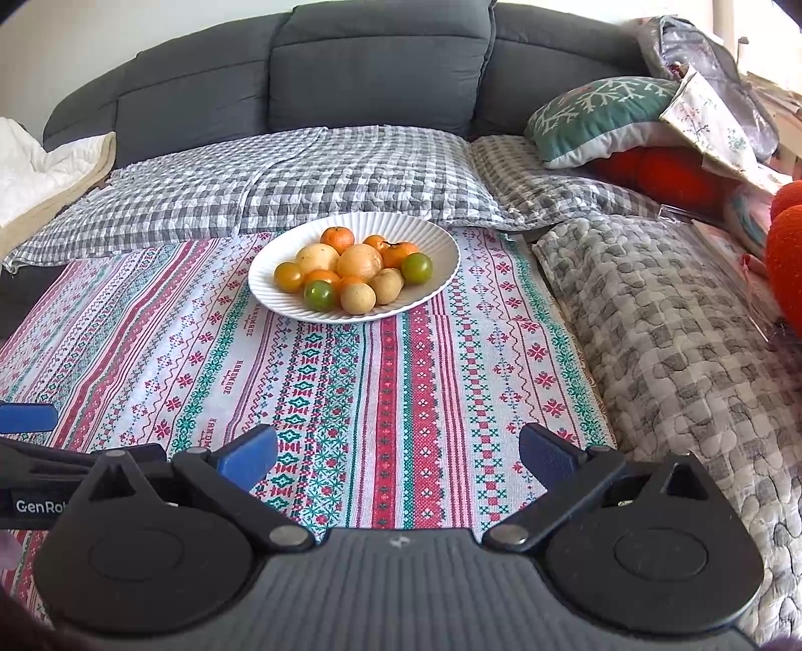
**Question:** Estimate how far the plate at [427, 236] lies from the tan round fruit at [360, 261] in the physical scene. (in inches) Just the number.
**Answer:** 3.9

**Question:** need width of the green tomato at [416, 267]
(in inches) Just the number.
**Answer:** 1.1

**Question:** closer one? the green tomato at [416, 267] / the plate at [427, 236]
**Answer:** green tomato

